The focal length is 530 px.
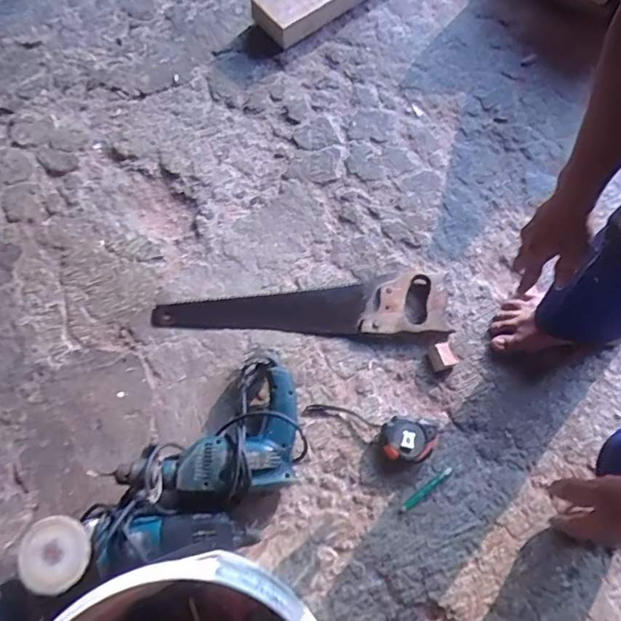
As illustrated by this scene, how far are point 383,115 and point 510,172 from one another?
28.8 cm

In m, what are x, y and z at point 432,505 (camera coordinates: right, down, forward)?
(0.191, 0.306, 0.840)

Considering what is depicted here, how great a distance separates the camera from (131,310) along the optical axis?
93.5 centimetres

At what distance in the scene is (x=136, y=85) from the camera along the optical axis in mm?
1146

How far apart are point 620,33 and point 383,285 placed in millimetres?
565

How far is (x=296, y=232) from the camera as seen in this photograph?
1022 mm

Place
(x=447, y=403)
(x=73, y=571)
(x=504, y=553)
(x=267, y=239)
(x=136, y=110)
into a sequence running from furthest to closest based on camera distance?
(x=136, y=110) → (x=267, y=239) → (x=447, y=403) → (x=504, y=553) → (x=73, y=571)

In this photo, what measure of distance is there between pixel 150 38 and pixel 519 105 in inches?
32.75

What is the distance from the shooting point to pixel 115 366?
888 mm

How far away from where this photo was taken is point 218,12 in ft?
4.012

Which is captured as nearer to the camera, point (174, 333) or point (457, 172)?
point (174, 333)

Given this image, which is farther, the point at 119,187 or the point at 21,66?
the point at 21,66

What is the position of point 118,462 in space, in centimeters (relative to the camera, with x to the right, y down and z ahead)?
(-30.4, 24.0, 84.5)

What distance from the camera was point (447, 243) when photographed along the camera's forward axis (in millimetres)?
1016

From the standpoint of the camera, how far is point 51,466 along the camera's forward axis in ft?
2.740

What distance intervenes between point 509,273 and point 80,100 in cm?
93.6

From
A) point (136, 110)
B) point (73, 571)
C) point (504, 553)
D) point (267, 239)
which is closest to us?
point (73, 571)

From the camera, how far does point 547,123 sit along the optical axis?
1.117 m

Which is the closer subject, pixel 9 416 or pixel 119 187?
pixel 9 416

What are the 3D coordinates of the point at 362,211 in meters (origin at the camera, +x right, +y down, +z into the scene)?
(0.102, -0.194, 1.044)

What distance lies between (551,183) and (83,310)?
3.022 feet

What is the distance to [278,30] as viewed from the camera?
3.770ft

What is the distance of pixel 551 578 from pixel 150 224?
0.910 m
